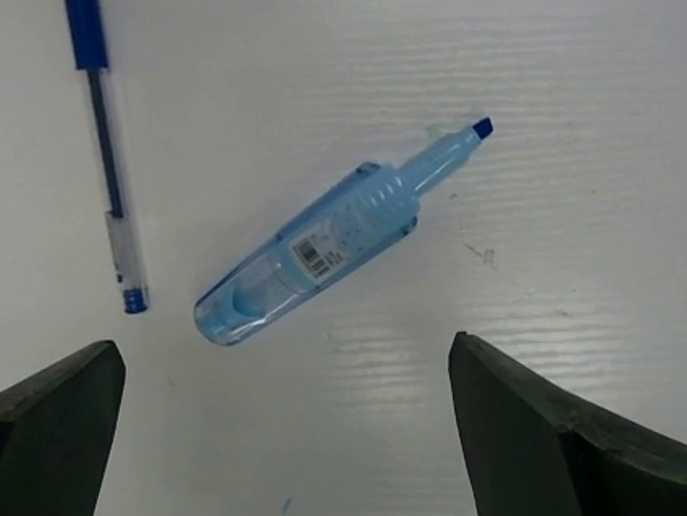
Question: Pixel (653,29) — depth? I need it in m. Answer in JSON.
Answer: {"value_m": 0.197}

Question: How far away from the viewer does pixel (582,248) sit? I need it in m. Answer in JSON.
Answer: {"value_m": 0.214}

Question: Where along the depth axis is pixel (155,270), counting from the camera? I need it in m. Answer in JSON.
Answer: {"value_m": 0.223}

Question: For this image, determine the depth of pixel (126,486). I need it in m. Answer in JSON.
Answer: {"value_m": 0.246}

